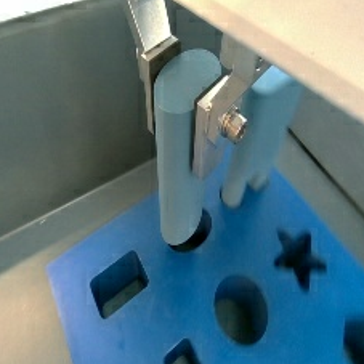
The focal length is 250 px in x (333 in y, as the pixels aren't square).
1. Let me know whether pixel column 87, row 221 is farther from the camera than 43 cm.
No.
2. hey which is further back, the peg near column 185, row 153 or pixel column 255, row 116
Pixel column 255, row 116.
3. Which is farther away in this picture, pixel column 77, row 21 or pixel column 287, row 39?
Pixel column 77, row 21.
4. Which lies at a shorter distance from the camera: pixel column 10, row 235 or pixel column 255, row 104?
Pixel column 255, row 104.
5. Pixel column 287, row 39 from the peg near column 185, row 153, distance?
7.2 cm.
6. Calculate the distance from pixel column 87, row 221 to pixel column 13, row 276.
8.3 cm.
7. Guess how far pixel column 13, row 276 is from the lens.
24.8 cm.
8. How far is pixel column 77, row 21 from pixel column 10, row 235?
18.7 cm.
